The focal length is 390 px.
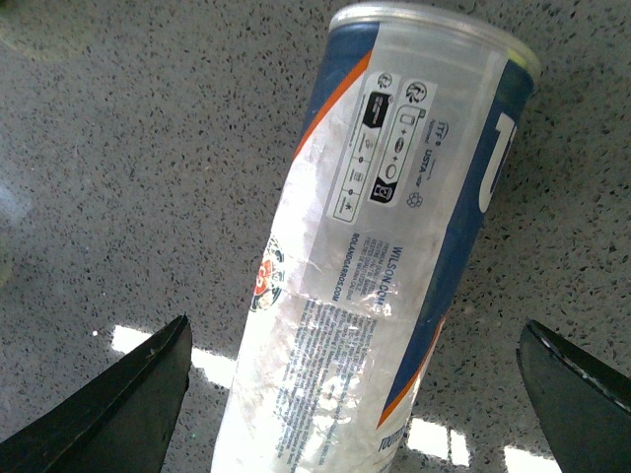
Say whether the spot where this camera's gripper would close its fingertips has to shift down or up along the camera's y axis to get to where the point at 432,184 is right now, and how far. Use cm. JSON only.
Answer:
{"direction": "up", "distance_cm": 3.8}

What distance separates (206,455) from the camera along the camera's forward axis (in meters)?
0.231

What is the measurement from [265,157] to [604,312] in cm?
16.6

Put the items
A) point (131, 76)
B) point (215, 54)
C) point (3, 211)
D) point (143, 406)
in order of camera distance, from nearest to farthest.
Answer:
point (143, 406) → point (215, 54) → point (131, 76) → point (3, 211)

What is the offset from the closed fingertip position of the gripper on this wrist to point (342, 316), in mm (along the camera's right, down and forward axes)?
(0, 1, 21)

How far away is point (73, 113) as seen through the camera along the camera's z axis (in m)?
0.247

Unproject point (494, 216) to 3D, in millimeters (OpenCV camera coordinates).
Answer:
(76, -11, 167)

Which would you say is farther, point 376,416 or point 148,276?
point 148,276

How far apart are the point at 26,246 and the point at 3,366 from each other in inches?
3.79

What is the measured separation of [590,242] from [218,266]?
17.6 cm

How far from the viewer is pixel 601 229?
0.508 feet

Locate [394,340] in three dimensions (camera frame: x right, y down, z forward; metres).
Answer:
(0.024, 0.031, 0.122)

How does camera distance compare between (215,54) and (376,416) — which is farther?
(215,54)

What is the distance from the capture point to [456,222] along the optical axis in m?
0.115

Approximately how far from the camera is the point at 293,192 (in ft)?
0.416

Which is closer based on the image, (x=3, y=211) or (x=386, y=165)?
(x=386, y=165)

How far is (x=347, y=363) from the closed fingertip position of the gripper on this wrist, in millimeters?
28

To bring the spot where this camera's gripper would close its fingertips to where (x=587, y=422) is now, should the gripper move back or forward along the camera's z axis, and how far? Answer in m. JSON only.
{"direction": "back", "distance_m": 0.023}

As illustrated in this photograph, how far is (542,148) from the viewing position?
15.9cm

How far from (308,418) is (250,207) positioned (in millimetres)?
114

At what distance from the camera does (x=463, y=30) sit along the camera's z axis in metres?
0.102

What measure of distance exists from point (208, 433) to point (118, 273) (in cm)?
11.1

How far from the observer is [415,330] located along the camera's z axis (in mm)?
122

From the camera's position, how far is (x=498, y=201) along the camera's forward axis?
16.6cm

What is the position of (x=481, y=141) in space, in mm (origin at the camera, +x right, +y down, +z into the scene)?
(47, -28, 110)

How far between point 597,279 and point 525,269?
26mm

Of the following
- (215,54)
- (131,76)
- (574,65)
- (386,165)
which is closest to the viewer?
(386,165)
